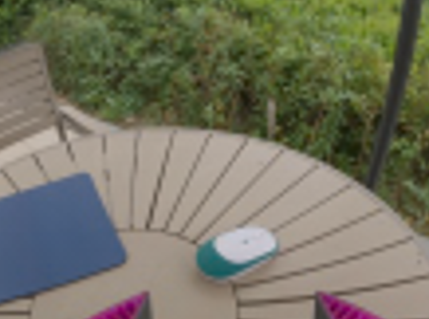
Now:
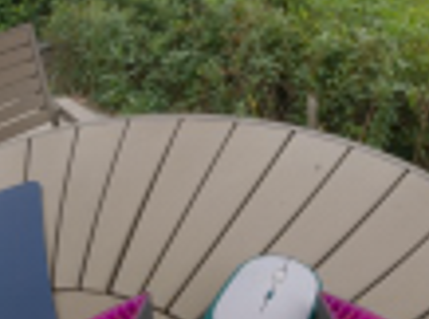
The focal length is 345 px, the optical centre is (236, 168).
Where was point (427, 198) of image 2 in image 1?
[326, 184]
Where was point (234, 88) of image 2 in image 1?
[202, 93]
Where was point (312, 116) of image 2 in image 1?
[271, 118]
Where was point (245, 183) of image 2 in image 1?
[217, 174]
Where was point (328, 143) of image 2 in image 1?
[268, 150]
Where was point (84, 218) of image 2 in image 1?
[124, 196]
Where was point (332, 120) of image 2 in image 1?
[288, 121]
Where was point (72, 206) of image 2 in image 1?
[114, 189]
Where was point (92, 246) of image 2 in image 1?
[132, 210]
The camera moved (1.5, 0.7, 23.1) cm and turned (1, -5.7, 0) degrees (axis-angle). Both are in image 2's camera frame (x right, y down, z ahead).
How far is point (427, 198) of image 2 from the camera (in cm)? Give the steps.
Same point in image 1: (326, 184)
Lens distortion: too large to triangulate
Depth ~ 29.9 cm
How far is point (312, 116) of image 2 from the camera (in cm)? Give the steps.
Same point in image 1: (271, 118)
Lens distortion: small
Corrected for the turn = (271, 118) rotated by (-1, 5.7, 0) degrees = (306, 123)
Disparity in y = 123 - 116 = 7 px, too small to triangulate
Depth ~ 151.6 cm
